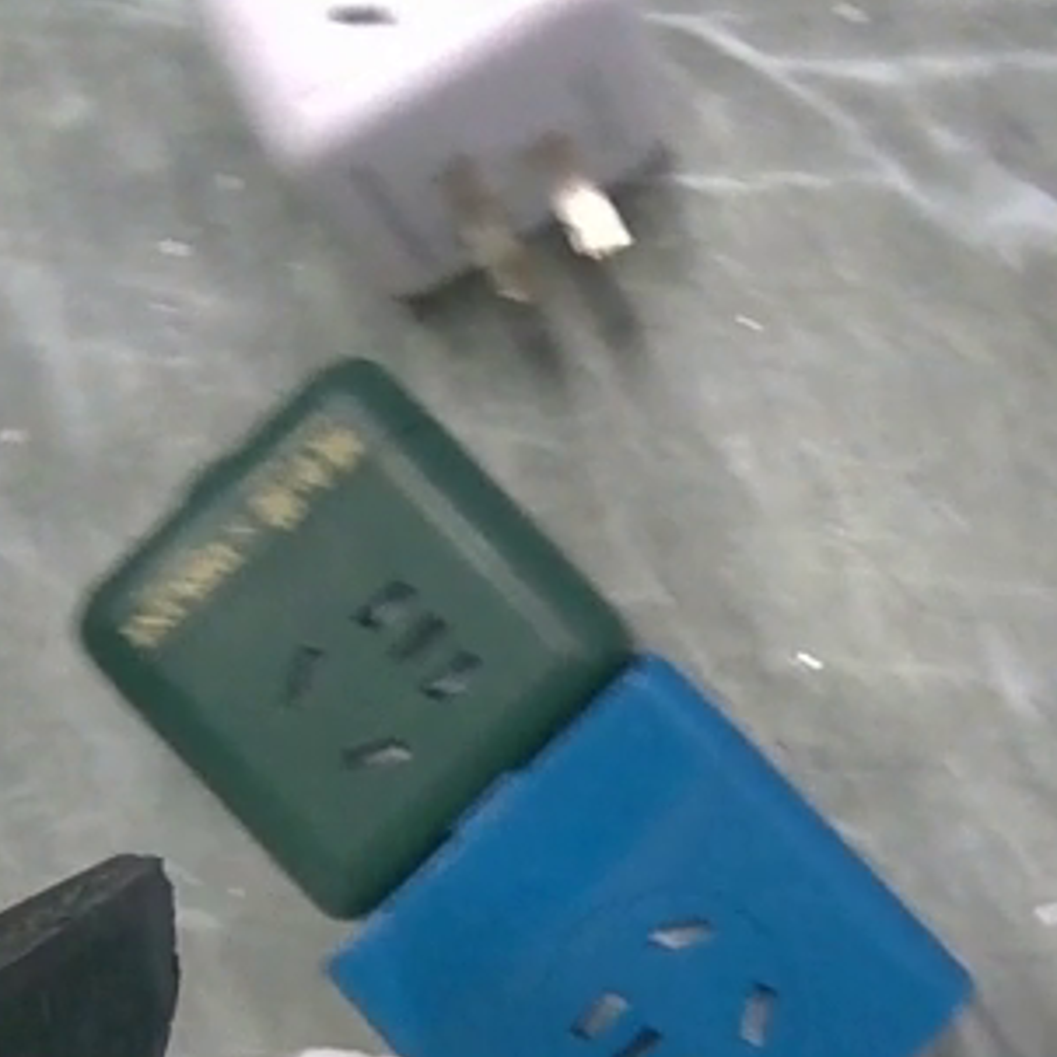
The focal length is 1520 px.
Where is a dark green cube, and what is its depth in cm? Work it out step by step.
Position in the image: (355, 638)
Edges: (199, 478), (490, 781)
Span in pixels = sqrt((490 - 199)**2 + (781 - 478)**2) = 420 px
Real span ~ 5.6 cm
Depth = focal length * real span / span in pixels = 1520 * 5.6 / 420 = 20.3 cm
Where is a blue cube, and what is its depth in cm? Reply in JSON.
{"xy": [652, 981], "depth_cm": 18.7}
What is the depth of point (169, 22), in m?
0.276
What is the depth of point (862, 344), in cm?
25.5
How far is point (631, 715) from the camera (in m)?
0.191
